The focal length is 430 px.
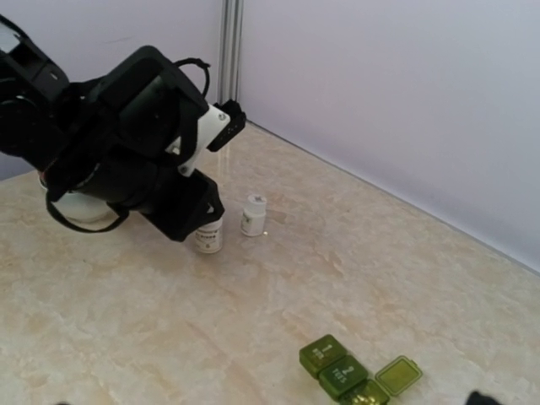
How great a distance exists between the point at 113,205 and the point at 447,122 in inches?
19.49

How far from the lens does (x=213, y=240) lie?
0.515 meters

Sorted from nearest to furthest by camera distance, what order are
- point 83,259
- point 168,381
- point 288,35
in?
1. point 168,381
2. point 83,259
3. point 288,35

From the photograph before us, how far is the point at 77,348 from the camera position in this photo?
0.387 m

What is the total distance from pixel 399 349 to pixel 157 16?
67.9 cm

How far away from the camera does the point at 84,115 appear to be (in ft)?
0.964

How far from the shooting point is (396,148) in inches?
27.35

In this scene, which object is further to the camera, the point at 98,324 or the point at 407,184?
the point at 407,184

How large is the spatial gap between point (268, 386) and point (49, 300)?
0.826 feet

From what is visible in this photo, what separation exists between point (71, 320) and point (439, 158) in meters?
0.558

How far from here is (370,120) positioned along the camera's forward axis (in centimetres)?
71.4

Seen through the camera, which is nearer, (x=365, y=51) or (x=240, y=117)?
(x=240, y=117)

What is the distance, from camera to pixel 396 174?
71.2 cm

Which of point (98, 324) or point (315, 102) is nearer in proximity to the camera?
point (98, 324)

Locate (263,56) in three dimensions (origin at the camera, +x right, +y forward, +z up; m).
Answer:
(-0.004, 0.844, 0.296)

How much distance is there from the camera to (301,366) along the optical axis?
39.9 cm

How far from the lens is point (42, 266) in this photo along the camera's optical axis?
475 millimetres

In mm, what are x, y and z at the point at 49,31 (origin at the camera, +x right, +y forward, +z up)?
(-343, 612, 271)

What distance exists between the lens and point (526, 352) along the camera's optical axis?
0.426 metres

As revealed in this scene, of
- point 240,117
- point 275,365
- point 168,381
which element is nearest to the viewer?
point 168,381

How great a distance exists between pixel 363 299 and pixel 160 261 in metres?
0.243

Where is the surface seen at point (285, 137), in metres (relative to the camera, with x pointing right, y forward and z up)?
(0.040, 0.872, 0.134)

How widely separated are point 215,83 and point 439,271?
621 mm
